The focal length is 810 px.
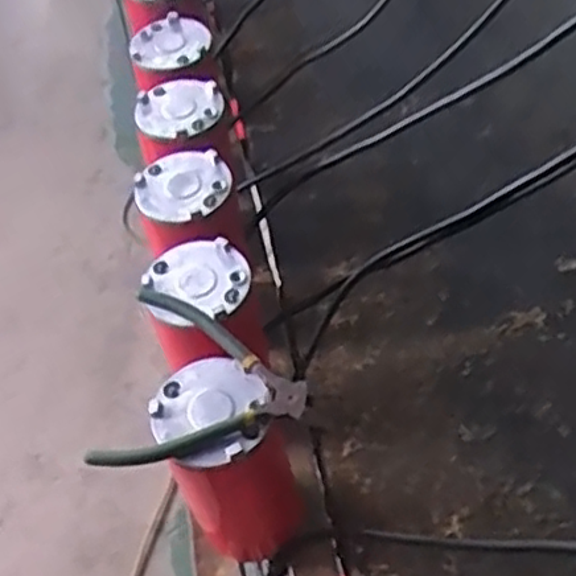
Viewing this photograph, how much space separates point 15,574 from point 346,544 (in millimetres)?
1059

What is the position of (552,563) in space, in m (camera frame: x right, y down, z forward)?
(0.193, 0.202, 0.606)

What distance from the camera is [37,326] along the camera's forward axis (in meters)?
1.811

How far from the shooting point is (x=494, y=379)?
711 mm

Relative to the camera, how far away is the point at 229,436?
0.488 m

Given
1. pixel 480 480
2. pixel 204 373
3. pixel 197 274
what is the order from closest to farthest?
1. pixel 204 373
2. pixel 197 274
3. pixel 480 480

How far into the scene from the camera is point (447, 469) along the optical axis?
2.166 ft

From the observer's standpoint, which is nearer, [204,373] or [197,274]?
[204,373]

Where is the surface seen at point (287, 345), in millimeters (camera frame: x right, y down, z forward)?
(-1, 53, 746)

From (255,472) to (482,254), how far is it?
317 millimetres

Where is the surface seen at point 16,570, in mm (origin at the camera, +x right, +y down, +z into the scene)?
(-500, 519, 1469)

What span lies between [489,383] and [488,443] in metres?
0.058

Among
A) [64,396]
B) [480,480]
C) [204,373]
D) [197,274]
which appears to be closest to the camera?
[204,373]

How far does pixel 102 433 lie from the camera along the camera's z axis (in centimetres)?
157.4

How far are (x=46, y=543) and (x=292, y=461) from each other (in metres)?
1.006

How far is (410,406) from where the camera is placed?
70.2 cm

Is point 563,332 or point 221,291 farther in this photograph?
point 563,332

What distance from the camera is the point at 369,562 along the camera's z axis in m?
0.612

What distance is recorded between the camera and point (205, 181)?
636mm

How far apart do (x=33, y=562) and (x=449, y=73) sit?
1.180 metres

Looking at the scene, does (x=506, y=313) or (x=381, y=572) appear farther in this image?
(x=506, y=313)

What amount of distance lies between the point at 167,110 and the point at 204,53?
85 millimetres

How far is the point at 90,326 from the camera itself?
1794 mm
